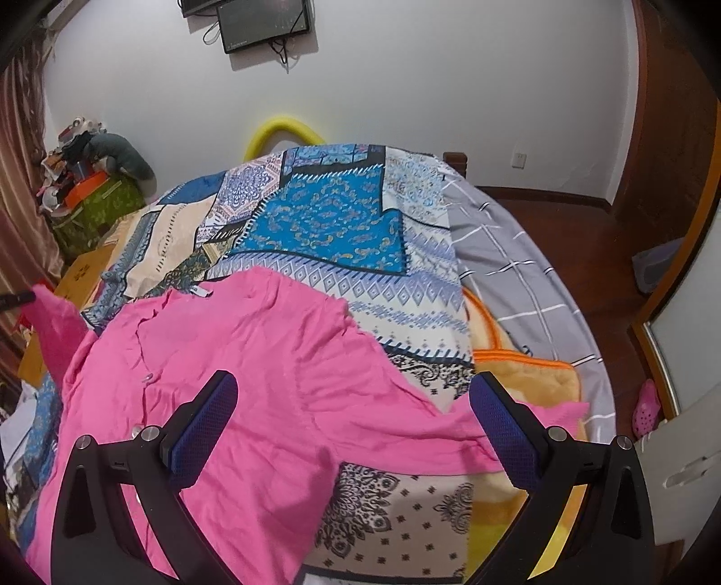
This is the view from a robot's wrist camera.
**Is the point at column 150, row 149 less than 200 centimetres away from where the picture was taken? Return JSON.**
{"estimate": true}

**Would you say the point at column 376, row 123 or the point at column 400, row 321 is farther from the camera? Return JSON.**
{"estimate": "point at column 376, row 123"}

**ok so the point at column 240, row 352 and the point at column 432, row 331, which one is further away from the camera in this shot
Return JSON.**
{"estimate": "point at column 432, row 331"}

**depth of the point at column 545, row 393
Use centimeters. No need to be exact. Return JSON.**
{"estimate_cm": 22}

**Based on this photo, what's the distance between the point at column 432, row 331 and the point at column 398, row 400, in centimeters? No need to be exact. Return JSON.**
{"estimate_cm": 9}

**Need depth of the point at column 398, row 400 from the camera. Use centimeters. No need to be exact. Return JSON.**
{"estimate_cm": 22}

